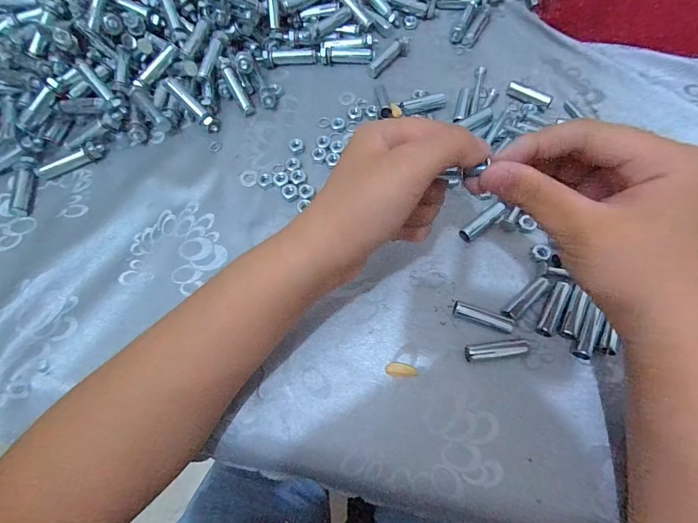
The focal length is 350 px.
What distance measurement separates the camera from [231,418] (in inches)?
8.77

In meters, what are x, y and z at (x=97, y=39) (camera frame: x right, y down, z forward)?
(-0.229, -0.201, 0.317)

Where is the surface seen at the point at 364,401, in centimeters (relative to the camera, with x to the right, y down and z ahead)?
(1.0, 9.0, 22.5)

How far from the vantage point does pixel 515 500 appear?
208 millimetres

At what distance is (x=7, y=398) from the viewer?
238mm

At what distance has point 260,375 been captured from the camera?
9.13 inches

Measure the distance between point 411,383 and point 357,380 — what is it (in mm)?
36

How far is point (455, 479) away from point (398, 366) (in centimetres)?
7.3

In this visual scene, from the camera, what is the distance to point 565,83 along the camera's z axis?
326mm

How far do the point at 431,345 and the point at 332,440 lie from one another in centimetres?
8.9

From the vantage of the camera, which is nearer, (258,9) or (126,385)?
(126,385)

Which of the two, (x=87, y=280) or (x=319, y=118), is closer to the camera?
(x=87, y=280)

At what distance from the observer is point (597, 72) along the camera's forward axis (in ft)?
1.06

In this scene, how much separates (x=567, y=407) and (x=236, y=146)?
1.042 ft

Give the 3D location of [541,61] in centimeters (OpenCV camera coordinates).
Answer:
(18.5, -19.1, 33.5)

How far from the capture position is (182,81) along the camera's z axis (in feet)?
1.04

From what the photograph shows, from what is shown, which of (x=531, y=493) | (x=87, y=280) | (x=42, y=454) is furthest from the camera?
(x=87, y=280)

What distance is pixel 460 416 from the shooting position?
22.3 centimetres

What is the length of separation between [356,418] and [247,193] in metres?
0.19

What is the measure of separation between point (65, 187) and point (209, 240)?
13.7 centimetres

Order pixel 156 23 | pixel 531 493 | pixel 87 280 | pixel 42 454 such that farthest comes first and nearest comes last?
pixel 156 23, pixel 87 280, pixel 531 493, pixel 42 454

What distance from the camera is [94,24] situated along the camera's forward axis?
31.0 cm

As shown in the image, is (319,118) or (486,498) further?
(319,118)
